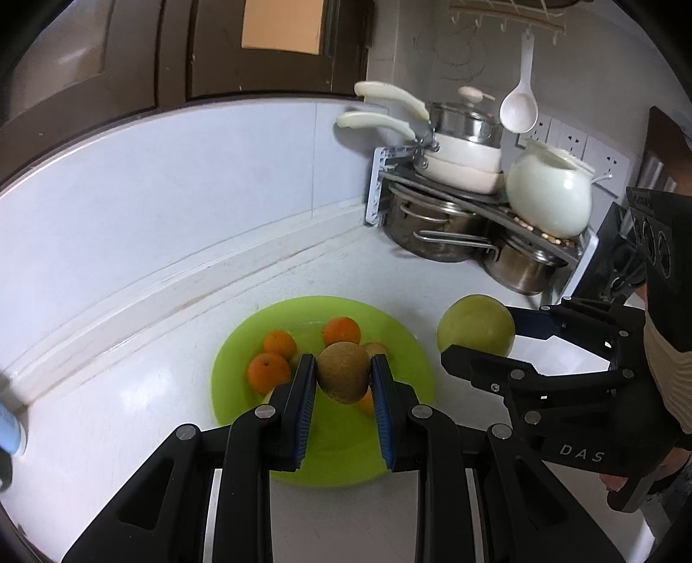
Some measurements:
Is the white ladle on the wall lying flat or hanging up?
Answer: The ladle is hanging up from the rack.
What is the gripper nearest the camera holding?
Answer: A round brown fruit
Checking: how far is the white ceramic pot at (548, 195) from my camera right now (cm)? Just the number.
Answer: 26.6
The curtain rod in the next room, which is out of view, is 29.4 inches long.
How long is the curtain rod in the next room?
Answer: The curtain rod is 29.4 inches long.
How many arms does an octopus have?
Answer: An octopus has eight arms.
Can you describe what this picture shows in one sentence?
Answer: Two black grippers are being used at a white kitchen counter with fruit on a green plate, and pots and pans are stacked on a rack in the corner.
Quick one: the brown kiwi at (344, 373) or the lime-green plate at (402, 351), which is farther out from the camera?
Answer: lime-green plate
